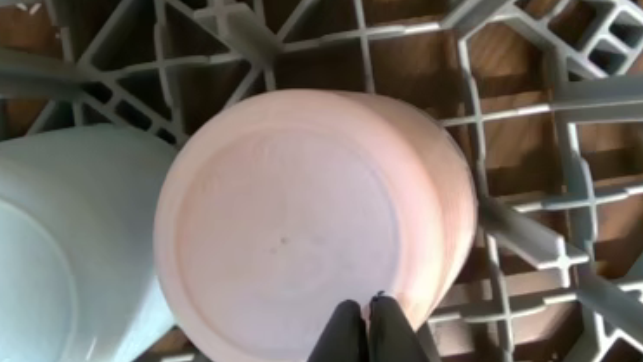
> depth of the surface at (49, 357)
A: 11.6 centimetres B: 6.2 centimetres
A
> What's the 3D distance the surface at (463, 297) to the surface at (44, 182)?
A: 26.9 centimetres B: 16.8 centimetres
B
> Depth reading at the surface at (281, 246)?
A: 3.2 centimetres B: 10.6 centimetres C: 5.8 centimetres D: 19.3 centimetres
B
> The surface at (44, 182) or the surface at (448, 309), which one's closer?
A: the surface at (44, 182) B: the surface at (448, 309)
A
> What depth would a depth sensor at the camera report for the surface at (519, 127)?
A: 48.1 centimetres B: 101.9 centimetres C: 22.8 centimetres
C
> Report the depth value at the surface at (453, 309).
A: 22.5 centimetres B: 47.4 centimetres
A
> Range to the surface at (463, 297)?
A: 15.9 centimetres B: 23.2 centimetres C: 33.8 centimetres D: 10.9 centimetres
B
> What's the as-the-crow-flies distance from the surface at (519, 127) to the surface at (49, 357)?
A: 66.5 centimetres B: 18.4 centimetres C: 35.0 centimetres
B
